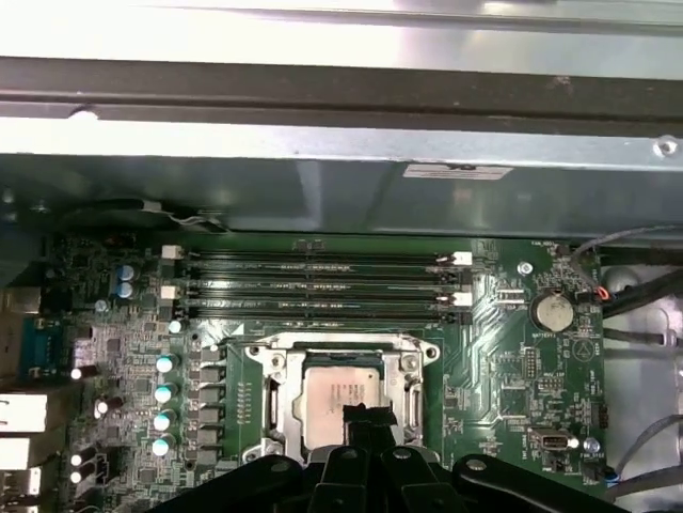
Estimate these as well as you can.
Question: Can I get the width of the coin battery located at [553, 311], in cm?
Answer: It measures about 2.3 centimeters.

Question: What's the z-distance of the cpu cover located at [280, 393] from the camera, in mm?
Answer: Depth: 216 millimeters.

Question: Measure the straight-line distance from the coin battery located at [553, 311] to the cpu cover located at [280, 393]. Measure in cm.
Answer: approx 15.1 centimeters

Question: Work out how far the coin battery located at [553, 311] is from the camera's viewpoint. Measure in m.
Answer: Its depth is about 0.224 meters.

